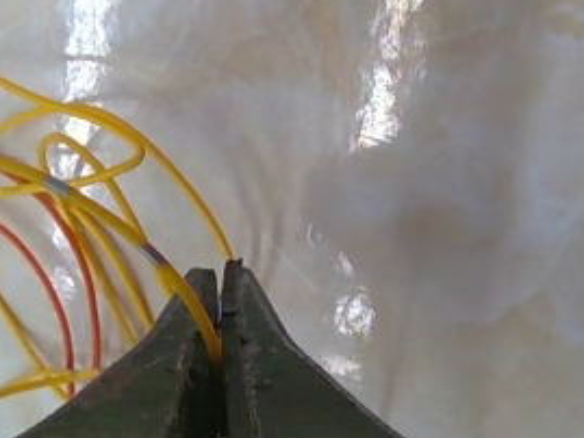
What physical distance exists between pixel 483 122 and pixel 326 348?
0.198 feet

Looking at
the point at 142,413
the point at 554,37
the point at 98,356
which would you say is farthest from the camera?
the point at 98,356

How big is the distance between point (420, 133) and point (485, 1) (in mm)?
29

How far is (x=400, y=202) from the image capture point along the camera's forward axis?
17.7cm

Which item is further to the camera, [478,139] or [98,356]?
[98,356]

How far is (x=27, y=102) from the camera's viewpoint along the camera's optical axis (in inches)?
7.81

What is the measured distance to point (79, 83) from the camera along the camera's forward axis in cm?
19.3

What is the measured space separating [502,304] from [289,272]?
0.148 ft

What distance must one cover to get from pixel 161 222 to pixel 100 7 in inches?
1.99

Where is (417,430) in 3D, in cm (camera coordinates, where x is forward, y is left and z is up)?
(18.9, -2.7, -4.6)

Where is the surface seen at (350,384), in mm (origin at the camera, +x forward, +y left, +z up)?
(191, -13, -36)

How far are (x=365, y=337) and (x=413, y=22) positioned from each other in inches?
2.66

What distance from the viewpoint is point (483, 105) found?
16.7 centimetres

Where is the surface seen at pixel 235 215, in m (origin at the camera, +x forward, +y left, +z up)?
(0.189, 0.013, 0.001)

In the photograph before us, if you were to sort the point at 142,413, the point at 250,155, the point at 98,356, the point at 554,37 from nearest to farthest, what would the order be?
the point at 142,413 → the point at 554,37 → the point at 250,155 → the point at 98,356

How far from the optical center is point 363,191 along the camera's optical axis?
0.588 ft

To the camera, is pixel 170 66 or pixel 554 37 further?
pixel 170 66

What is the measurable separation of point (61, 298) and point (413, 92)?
0.101 m

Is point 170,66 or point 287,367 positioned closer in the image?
point 287,367

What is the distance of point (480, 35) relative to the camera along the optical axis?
164 mm

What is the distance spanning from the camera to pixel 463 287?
0.583 feet

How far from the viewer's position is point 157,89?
0.187 m

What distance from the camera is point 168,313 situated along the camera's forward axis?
0.119 meters
